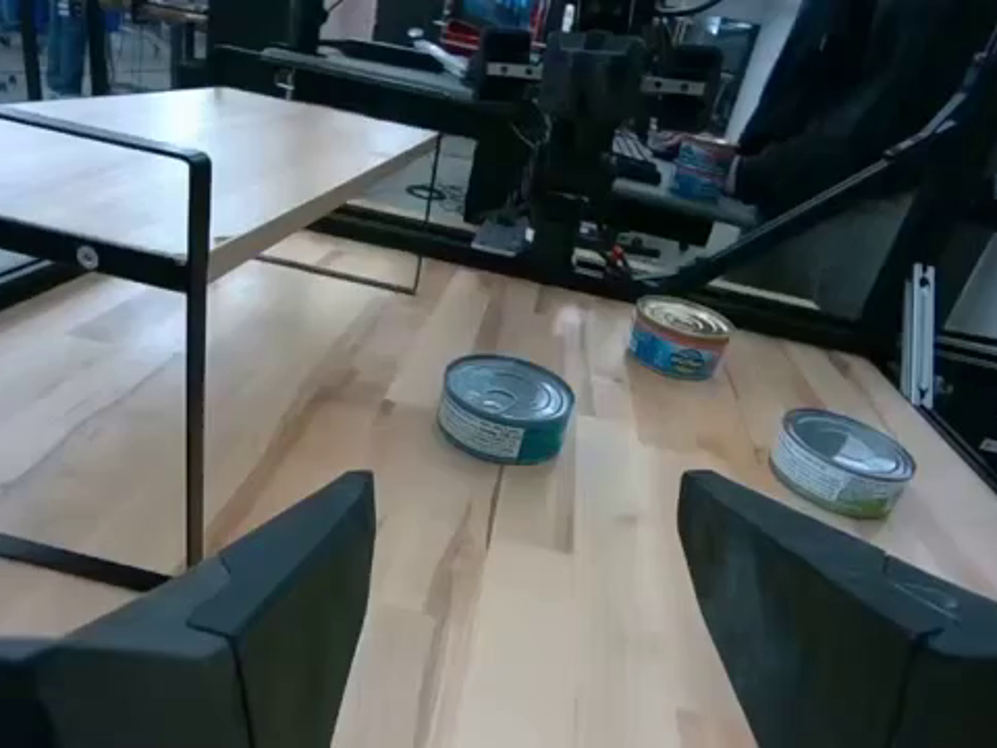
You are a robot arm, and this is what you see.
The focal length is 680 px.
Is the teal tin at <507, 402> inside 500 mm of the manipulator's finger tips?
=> yes
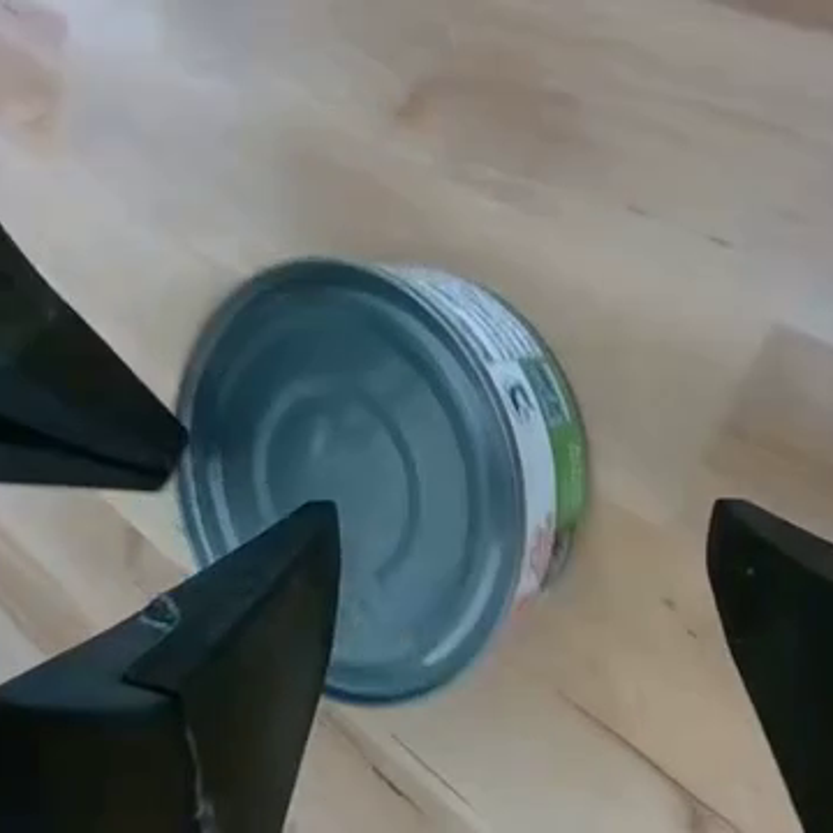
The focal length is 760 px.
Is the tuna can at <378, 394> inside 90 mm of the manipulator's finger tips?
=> yes
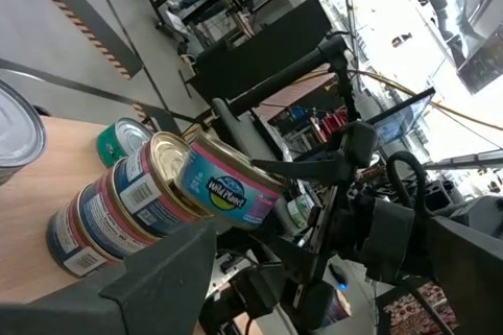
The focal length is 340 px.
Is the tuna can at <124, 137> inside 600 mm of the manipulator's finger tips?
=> yes
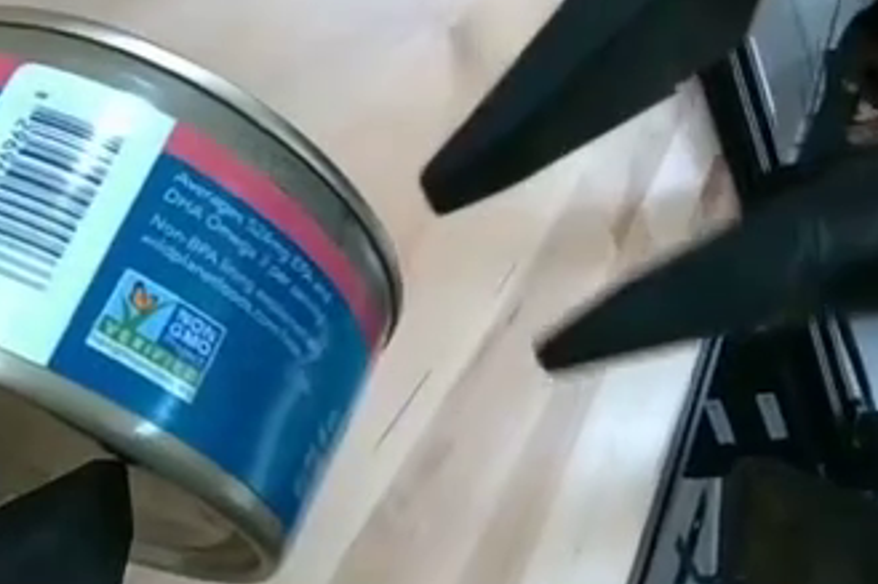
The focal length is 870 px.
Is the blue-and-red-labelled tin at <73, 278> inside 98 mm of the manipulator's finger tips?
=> yes
